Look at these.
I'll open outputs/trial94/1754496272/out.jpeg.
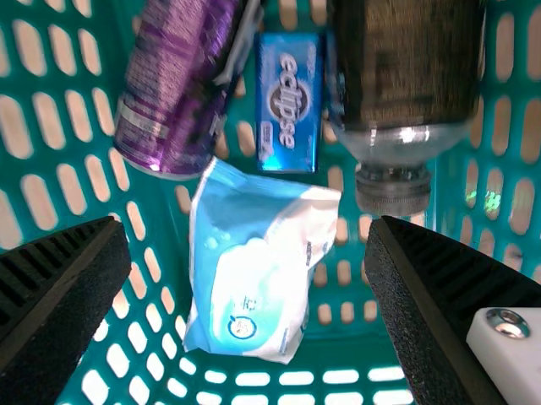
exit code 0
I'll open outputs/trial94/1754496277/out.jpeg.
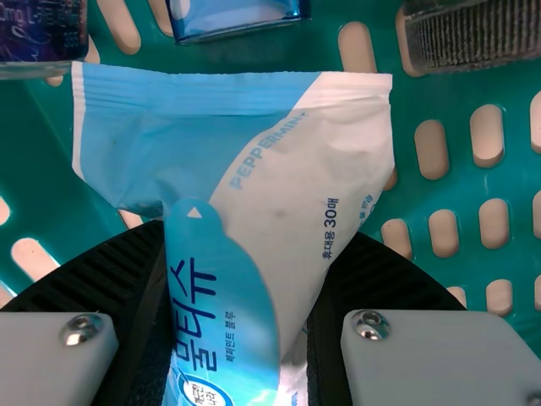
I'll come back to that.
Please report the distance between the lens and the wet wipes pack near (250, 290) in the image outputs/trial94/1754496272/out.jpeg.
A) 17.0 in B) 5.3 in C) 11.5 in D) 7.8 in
D

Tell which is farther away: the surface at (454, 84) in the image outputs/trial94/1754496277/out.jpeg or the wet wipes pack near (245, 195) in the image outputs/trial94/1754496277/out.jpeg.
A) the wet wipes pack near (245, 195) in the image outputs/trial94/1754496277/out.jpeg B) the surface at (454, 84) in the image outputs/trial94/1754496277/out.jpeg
B

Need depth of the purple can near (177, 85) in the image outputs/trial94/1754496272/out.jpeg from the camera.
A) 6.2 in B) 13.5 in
A

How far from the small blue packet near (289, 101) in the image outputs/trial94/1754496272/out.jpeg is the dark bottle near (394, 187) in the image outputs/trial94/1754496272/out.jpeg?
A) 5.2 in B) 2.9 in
B

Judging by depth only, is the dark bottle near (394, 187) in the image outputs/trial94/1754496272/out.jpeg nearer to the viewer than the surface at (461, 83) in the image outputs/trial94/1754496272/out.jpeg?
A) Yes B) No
B

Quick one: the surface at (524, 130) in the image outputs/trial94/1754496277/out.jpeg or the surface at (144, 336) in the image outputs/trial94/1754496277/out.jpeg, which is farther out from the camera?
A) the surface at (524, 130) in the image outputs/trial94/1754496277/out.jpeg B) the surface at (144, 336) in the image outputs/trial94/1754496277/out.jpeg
A

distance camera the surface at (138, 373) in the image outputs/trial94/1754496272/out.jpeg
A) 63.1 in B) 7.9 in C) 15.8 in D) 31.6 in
B

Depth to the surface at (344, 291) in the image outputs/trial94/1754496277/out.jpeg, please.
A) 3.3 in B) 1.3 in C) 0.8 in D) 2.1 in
A

